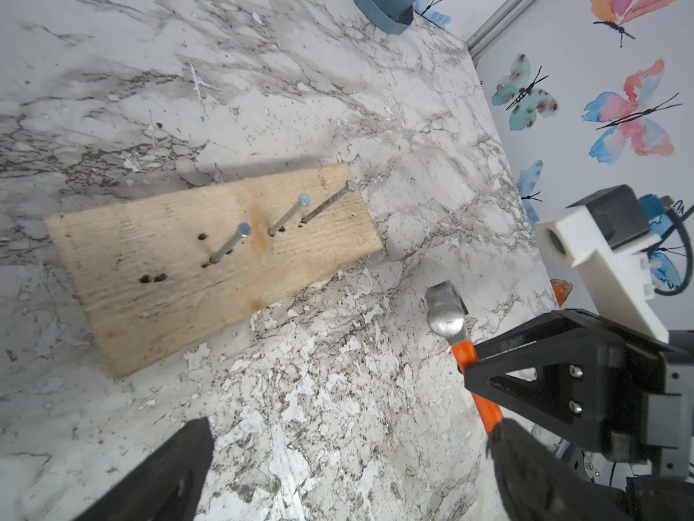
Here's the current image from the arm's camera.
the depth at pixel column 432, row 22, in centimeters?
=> 56.1 centimeters
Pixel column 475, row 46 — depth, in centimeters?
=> 66.4 centimeters
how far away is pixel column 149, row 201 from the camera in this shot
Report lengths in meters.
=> 0.163 meters
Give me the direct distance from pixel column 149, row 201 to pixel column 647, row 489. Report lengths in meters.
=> 0.290 meters
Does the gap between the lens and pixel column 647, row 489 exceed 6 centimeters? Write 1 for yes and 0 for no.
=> 1
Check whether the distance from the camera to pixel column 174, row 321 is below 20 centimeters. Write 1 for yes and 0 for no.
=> 1
